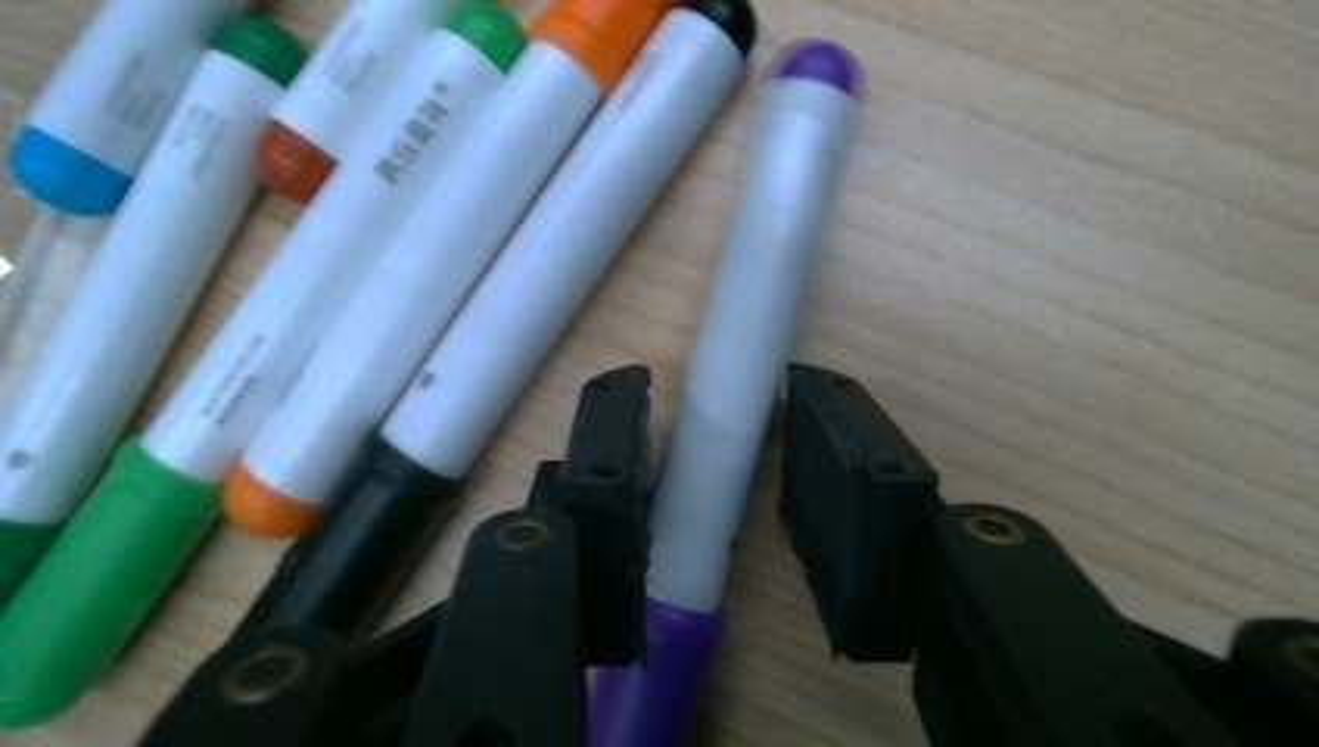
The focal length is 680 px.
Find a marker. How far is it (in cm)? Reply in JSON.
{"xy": [648, 692], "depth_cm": 9.0}
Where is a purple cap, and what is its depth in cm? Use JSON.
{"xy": [813, 57], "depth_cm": 10.7}
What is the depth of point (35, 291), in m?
0.117
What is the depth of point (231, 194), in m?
0.113
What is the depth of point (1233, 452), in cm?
10.7
